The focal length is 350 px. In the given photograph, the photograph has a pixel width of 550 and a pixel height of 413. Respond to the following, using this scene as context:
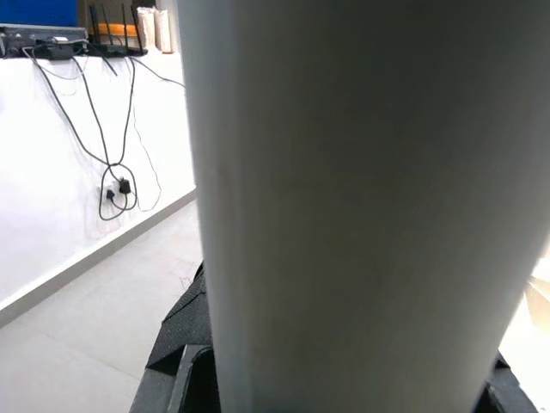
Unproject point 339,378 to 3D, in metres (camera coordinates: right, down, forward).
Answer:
(0.010, 0.028, 0.057)

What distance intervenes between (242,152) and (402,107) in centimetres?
2.2

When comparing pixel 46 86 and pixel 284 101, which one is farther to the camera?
pixel 46 86

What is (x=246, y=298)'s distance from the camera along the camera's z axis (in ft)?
0.18

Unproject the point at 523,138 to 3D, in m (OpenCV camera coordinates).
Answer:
(0.033, -0.009, 0.046)

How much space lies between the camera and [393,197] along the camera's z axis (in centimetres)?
4.8

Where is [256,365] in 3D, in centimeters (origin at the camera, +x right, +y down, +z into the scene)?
(-0.3, 2.7, 5.9)

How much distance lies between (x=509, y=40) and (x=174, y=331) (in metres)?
0.08

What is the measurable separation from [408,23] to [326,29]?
0.01 m

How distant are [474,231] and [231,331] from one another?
41 millimetres

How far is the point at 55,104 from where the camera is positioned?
45.92 inches

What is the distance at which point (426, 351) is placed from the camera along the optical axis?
2.15 inches

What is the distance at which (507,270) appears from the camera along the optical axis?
5.0 centimetres

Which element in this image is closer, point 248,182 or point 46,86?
point 248,182

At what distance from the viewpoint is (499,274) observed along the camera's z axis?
50 mm

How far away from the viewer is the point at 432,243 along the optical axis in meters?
0.05

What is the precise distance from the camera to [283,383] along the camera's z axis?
58 mm

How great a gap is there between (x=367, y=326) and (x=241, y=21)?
0.154 ft

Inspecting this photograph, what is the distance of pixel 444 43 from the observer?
44mm

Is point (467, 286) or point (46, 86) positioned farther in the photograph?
point (46, 86)

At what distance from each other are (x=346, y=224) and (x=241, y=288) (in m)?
0.02
